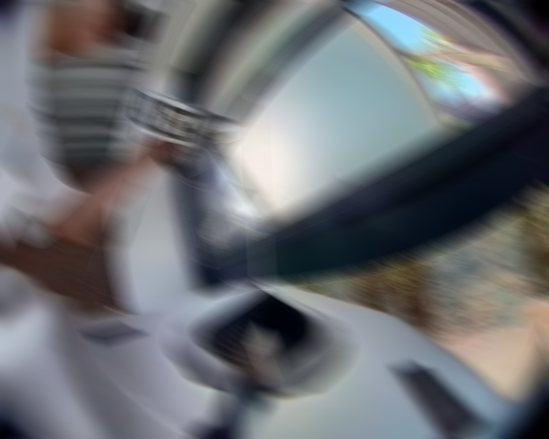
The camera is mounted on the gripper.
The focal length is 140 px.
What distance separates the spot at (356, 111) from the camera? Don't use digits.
thirty-six centimetres
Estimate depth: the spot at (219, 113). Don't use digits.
fifty-eight centimetres
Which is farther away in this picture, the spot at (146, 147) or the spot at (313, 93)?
the spot at (313, 93)
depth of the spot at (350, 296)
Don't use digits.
one hundred thirty-five centimetres
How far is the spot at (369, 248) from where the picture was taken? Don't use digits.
fifteen centimetres
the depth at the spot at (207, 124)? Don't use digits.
twenty-three centimetres
